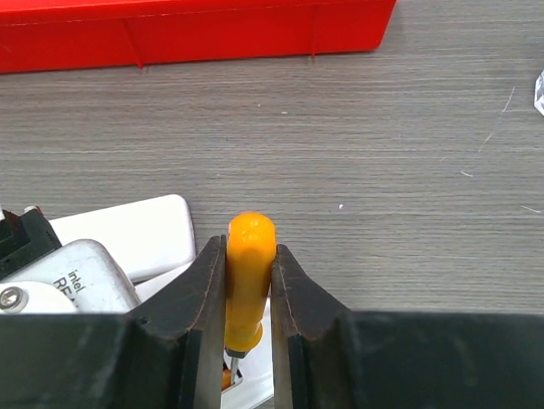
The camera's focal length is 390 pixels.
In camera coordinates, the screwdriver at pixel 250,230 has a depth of 116mm.
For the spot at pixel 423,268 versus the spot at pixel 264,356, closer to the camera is the spot at pixel 264,356.
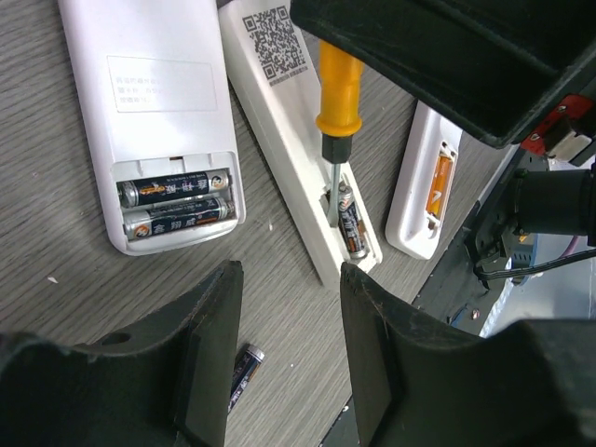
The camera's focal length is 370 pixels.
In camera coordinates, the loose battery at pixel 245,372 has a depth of 171mm.
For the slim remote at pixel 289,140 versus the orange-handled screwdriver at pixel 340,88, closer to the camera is the orange-handled screwdriver.
